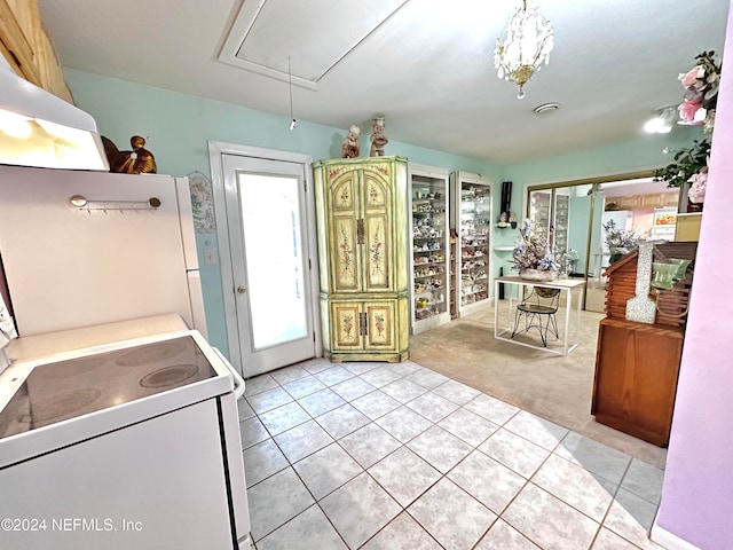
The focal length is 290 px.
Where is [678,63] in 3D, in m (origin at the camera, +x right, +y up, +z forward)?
(2.09, 1.41, 1.96)

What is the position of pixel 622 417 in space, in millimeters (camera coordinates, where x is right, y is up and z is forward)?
(1638, -912, 1873)

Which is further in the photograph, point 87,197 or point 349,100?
point 349,100

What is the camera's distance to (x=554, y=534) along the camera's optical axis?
1261 mm

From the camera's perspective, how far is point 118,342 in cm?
115

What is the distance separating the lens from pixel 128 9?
1.40 m

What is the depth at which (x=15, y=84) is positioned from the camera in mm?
622

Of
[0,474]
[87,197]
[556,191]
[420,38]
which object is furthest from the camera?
[556,191]

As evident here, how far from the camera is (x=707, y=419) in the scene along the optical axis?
1073 mm

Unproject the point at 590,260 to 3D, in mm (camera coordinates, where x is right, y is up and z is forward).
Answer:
(3785, 242, 4949)

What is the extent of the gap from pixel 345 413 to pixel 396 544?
96cm

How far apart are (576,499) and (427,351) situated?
188 centimetres

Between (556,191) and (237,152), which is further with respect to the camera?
(556,191)

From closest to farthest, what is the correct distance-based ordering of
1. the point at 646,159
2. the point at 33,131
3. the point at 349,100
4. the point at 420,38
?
1. the point at 33,131
2. the point at 420,38
3. the point at 349,100
4. the point at 646,159

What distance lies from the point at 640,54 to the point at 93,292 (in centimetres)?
341

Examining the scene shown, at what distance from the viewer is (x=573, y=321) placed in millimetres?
4164

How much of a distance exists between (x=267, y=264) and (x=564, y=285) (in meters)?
2.92

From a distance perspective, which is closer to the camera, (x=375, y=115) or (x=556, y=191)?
(x=375, y=115)

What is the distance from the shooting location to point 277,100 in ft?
7.75

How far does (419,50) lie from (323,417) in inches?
97.6

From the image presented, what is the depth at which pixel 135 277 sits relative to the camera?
4.85 feet

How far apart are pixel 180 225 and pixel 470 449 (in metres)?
2.10

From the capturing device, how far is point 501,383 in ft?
8.25
